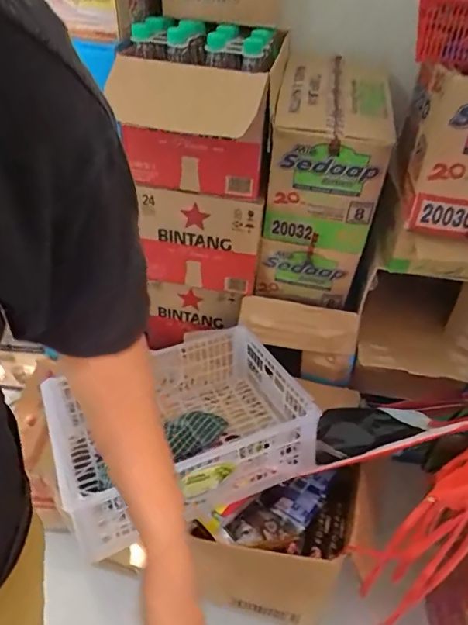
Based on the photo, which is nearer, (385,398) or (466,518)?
(466,518)

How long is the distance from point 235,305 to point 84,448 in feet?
1.47

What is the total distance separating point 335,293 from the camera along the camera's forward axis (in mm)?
1032

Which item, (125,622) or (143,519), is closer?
(143,519)

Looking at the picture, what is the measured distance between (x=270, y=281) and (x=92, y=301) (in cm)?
78.8

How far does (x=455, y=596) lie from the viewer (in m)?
0.90

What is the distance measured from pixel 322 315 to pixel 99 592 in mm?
868

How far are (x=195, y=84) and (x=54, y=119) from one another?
26.28 inches

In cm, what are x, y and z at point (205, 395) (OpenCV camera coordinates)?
(-6.4, 18.9, 108.5)

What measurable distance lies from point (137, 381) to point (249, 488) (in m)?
0.55

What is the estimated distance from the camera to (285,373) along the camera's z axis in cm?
93.6

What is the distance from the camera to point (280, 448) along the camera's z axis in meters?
0.88

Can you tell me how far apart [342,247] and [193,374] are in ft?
1.40

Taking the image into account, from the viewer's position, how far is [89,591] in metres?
1.17

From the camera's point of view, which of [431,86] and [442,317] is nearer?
[431,86]

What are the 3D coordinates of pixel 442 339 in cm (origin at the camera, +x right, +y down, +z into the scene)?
(48.4, 6.2, 111.0)

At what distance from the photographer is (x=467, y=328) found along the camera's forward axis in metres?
1.03

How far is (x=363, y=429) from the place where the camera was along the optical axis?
97.2cm

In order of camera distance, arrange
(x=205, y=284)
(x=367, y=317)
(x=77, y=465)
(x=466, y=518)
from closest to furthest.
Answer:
(x=466, y=518) < (x=77, y=465) < (x=205, y=284) < (x=367, y=317)

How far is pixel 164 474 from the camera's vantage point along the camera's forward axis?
0.39 meters

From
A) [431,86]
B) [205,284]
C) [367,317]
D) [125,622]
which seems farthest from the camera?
[367,317]

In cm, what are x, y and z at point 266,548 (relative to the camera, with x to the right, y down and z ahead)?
(5.8, 42.6, 86.4)

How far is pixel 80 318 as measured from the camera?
0.29 m
